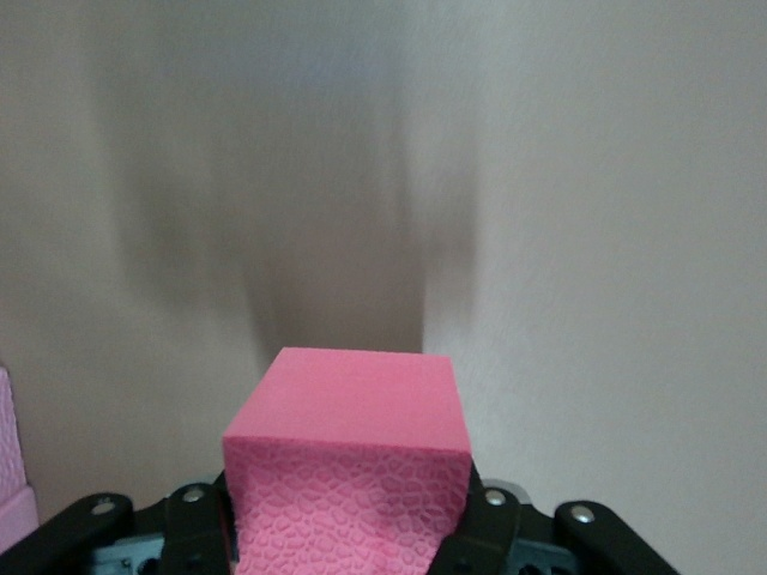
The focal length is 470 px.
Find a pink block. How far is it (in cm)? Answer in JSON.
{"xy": [348, 452], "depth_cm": 11.0}
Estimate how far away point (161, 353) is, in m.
0.201
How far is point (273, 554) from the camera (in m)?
0.118
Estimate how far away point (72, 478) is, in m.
0.215
